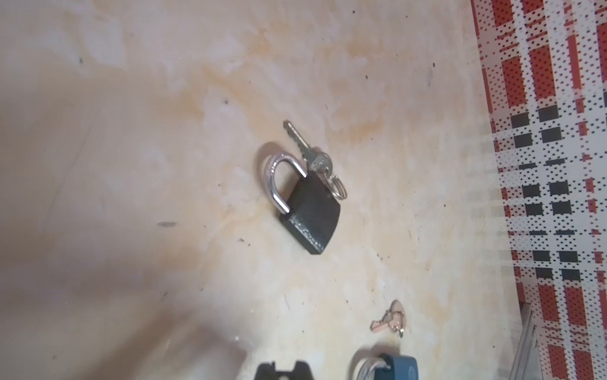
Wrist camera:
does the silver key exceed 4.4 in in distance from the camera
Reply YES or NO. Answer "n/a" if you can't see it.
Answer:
YES
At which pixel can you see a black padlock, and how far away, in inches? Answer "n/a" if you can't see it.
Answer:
[311, 214], 5.9 in
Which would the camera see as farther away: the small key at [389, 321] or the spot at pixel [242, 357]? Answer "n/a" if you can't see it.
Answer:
The small key at [389, 321] is farther.
